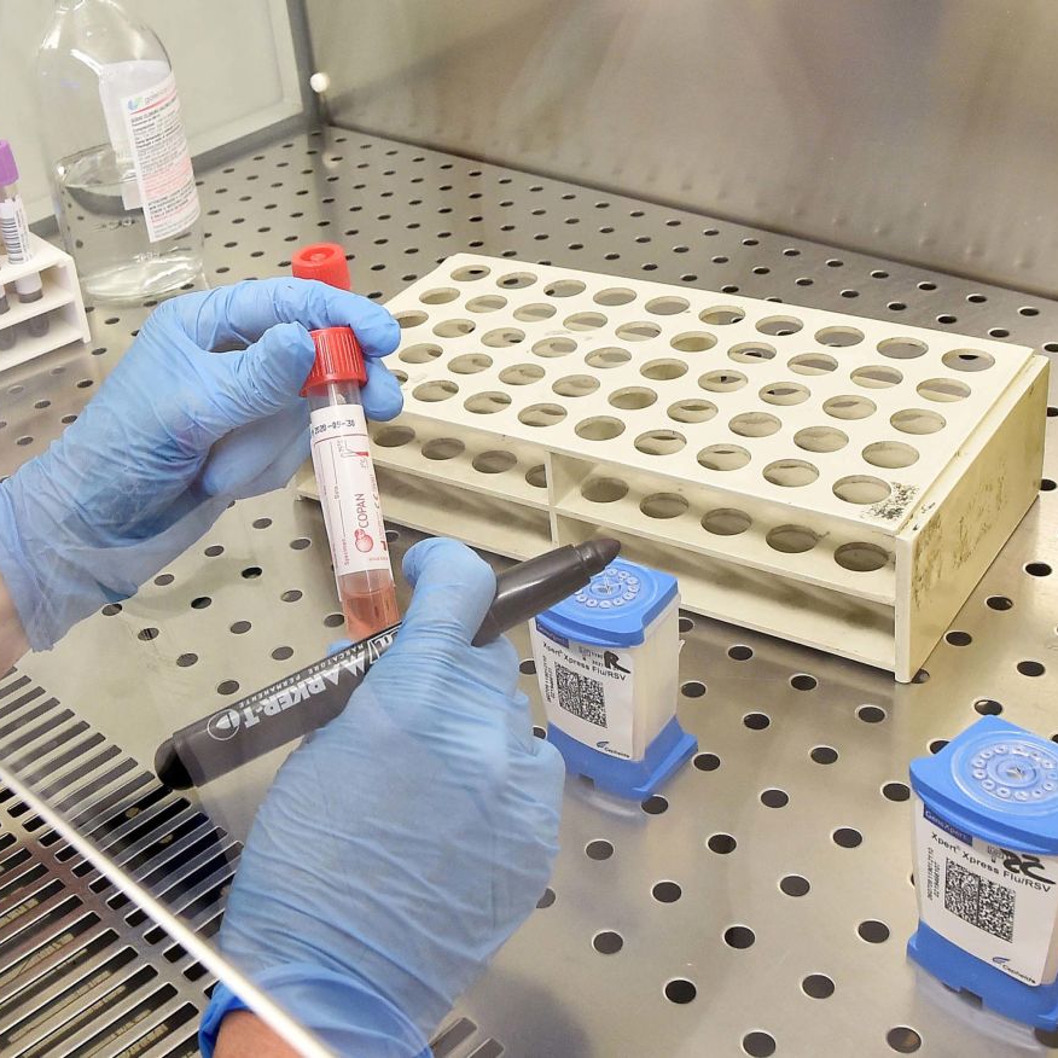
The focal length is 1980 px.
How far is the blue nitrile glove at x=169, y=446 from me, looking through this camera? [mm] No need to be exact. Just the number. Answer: 601
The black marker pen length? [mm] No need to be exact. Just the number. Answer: 128
